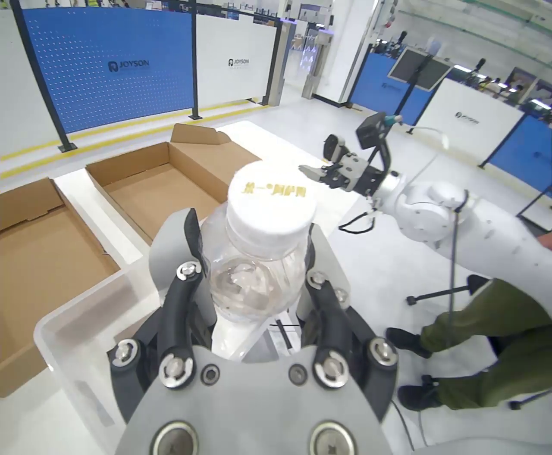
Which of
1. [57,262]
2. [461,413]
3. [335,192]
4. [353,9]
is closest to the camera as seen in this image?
[57,262]

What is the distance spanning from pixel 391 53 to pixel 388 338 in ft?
16.471

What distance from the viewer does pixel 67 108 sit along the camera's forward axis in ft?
5.458

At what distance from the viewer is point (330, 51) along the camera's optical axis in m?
3.752

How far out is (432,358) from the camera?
1.097 m

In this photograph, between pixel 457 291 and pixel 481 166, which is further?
pixel 481 166

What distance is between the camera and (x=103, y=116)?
194.5 centimetres

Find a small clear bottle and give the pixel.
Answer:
(258, 262)

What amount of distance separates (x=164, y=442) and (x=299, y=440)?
32 millimetres

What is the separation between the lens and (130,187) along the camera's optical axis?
1.684ft

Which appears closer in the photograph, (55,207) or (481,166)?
(55,207)

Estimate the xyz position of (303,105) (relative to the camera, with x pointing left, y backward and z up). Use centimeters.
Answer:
(-80.8, -390.7, 239.0)

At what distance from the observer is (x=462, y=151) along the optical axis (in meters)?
3.513

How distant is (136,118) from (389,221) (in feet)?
9.319

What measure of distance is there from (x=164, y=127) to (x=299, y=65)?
325.6cm

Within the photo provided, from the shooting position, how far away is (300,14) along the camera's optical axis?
12.050ft

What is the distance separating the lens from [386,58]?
140.68 inches

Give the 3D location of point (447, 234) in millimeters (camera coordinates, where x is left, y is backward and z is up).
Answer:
(-312, -332, -8)
